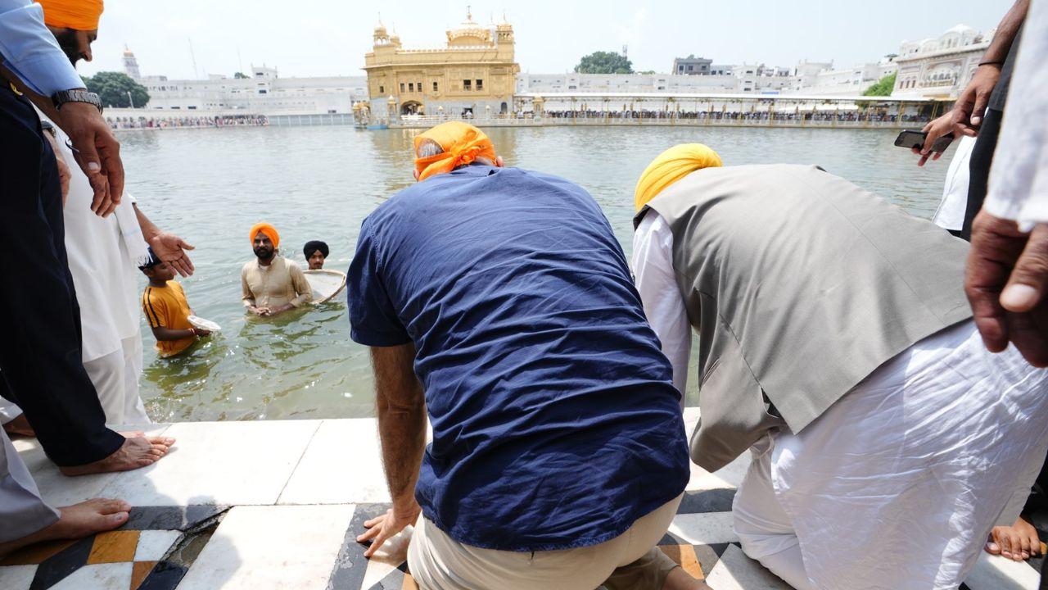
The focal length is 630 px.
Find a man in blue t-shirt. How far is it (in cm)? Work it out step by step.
Position in the image: (515, 380)
Endpoints: (436, 128), (577, 588)
Size in the image = √((577 - 436)² + (588 - 128)²) = 481 px
Physical size ≈ 85.0 cm
Depth = focal length · physical size / size in the image = 630 · 85.0 / 481 = 111.3 cm
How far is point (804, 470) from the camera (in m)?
1.229
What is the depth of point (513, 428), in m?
1.076
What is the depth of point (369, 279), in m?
1.219
